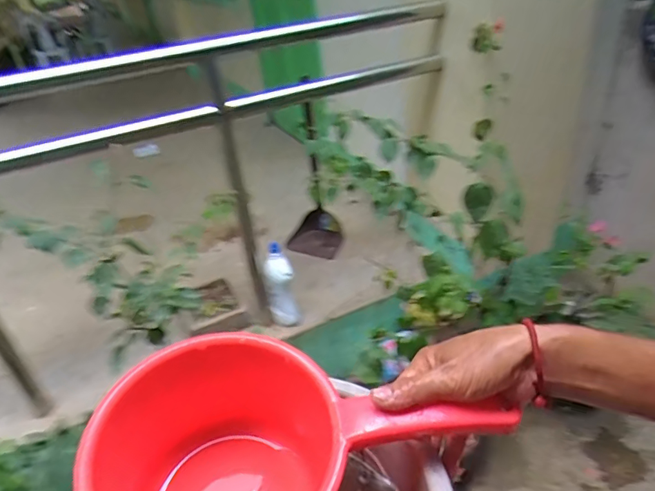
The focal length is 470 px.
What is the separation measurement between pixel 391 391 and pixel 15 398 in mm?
1533

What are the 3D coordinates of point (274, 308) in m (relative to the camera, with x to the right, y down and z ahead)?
(-0.175, 0.212, 1.568)

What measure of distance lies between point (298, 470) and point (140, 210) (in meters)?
2.11

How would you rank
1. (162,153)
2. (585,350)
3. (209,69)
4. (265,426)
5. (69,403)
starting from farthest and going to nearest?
(162,153), (69,403), (209,69), (265,426), (585,350)

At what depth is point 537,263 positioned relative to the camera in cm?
134.1

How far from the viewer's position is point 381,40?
121.8 centimetres

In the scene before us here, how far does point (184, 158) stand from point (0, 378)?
130.2 cm

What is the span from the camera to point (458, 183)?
1.25 m

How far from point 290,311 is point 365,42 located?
85.8 cm

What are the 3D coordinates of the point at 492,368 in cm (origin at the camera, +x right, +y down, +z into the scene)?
(11.3, 8.5, 32.2)

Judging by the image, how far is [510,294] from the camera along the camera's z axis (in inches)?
51.68

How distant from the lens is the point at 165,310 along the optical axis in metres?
1.03

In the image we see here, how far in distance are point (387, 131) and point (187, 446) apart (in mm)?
915

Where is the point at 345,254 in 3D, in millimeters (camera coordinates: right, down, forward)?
(76, 40, 2029)

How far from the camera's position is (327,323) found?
1.61m

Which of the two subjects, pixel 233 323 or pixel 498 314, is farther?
pixel 233 323

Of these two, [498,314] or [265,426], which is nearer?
[265,426]

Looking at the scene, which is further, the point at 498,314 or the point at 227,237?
the point at 227,237

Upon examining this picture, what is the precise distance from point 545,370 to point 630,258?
1239 millimetres

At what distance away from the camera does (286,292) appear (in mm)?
1495

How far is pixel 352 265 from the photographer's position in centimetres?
193.4

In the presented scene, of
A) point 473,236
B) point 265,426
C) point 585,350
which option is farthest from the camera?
point 473,236

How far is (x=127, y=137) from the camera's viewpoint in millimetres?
1061
